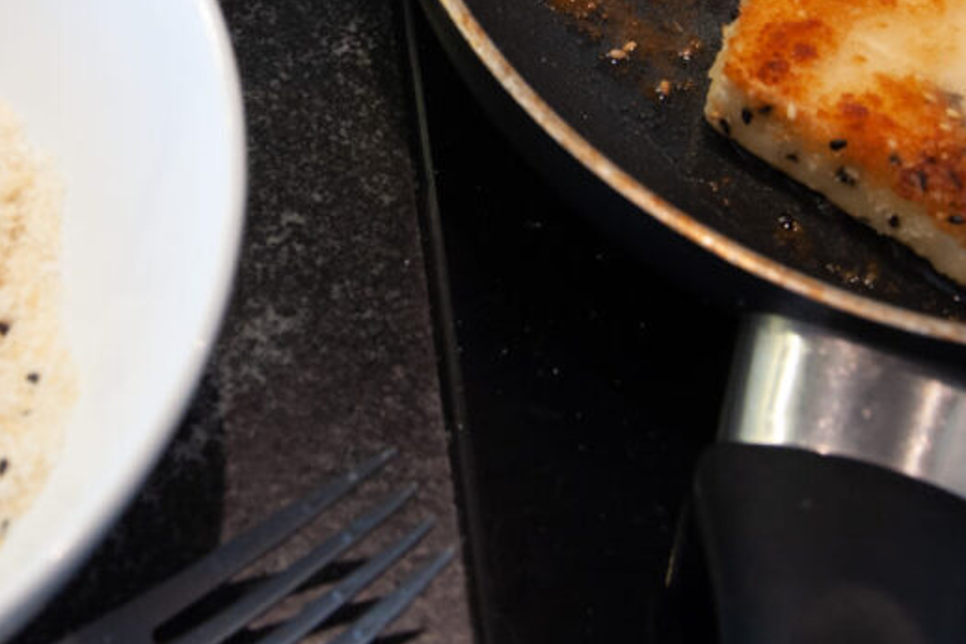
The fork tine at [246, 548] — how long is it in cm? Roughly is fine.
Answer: 5 centimeters
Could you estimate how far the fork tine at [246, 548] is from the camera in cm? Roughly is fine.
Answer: 30 centimeters
